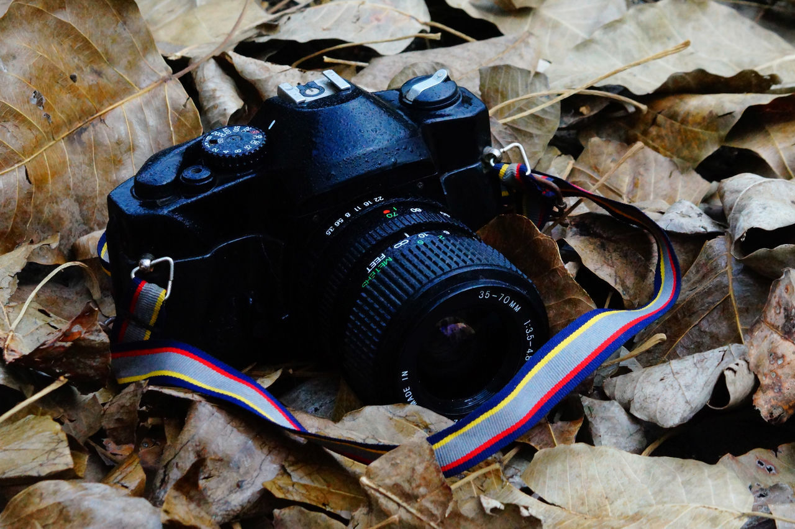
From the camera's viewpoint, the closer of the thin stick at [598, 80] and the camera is the camera.
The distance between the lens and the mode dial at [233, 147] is 40.0 cm.
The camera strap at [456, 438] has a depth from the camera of 38.3 cm.
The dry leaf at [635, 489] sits 36.4 cm from the camera.
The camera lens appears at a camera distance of 38.1 cm.
